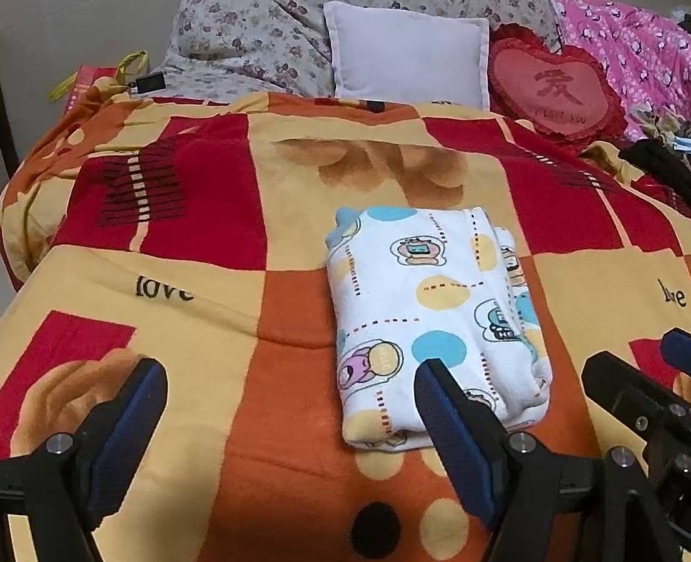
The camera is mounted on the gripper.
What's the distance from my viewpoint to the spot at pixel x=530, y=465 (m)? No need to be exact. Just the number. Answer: 0.07
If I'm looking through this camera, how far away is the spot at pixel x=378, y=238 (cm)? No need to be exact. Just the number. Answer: 24
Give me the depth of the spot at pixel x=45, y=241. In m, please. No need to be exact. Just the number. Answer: 0.38
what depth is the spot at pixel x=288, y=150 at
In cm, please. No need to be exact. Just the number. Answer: 34
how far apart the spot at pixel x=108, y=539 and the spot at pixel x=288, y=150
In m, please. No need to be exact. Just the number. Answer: 0.34
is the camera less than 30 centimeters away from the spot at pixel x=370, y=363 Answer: Yep
